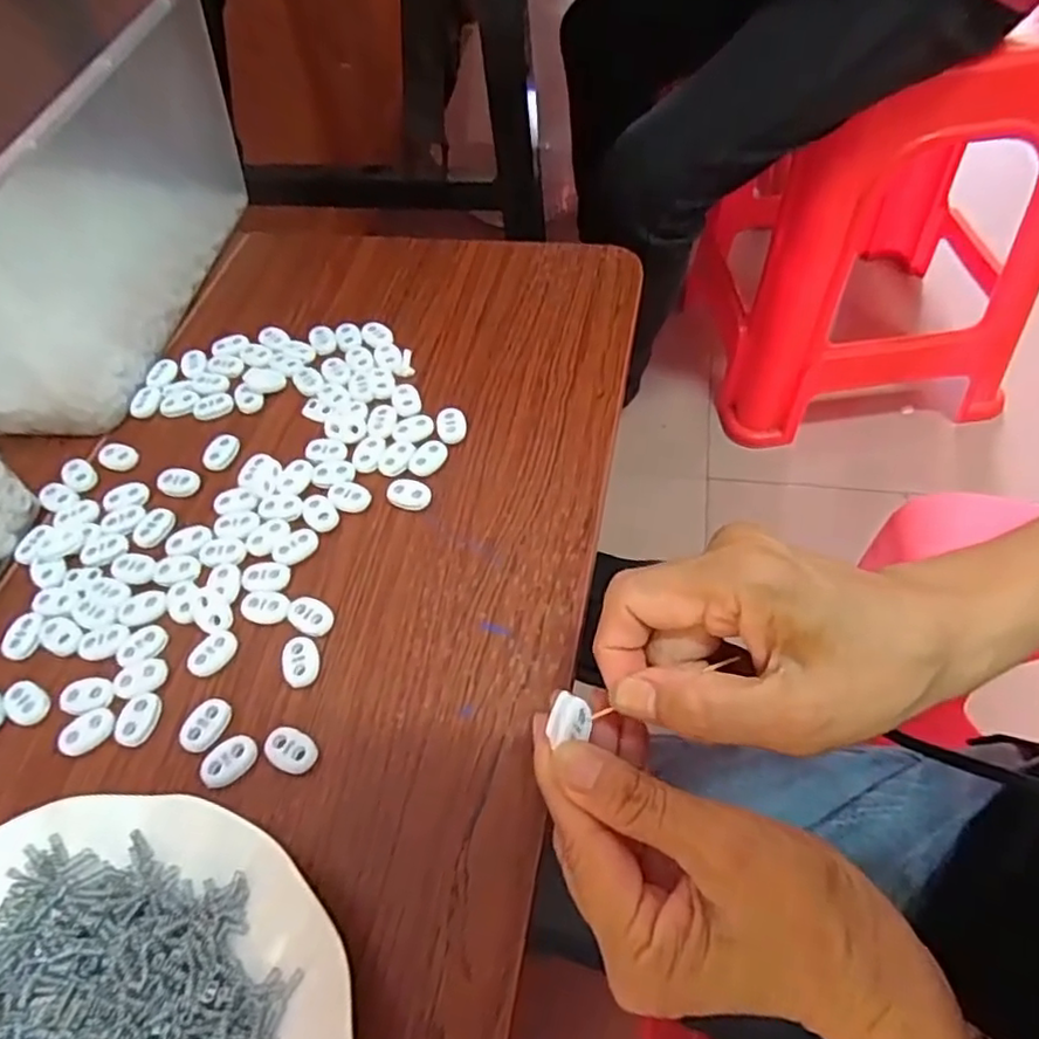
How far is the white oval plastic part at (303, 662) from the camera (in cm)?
30.9
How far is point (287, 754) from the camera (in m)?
0.283
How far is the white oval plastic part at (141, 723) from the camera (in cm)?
29.9
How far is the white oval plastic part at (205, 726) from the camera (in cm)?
29.5
